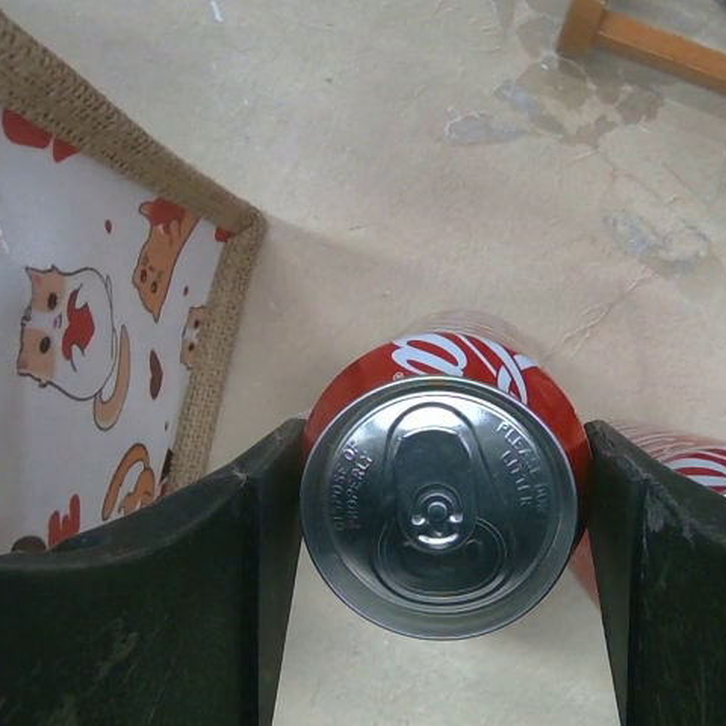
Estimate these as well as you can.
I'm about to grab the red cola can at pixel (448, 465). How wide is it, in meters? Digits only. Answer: 0.062
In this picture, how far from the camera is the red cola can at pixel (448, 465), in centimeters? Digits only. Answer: 11.6
